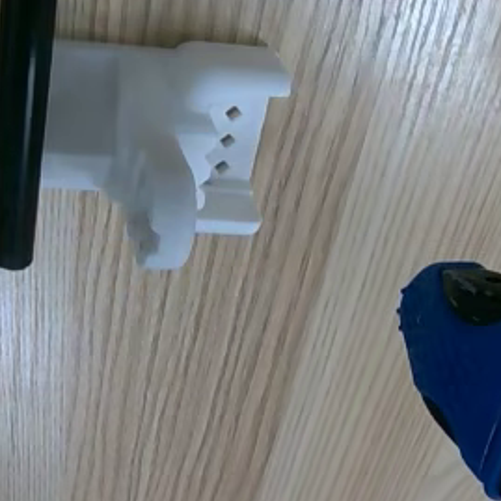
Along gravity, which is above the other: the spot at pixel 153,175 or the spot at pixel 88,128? The spot at pixel 153,175.
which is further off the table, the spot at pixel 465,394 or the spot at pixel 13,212 The spot at pixel 465,394.
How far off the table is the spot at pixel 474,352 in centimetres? 12.5 centimetres.
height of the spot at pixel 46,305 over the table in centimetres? 0.0 centimetres.
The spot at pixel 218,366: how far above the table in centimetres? 0.0 centimetres.
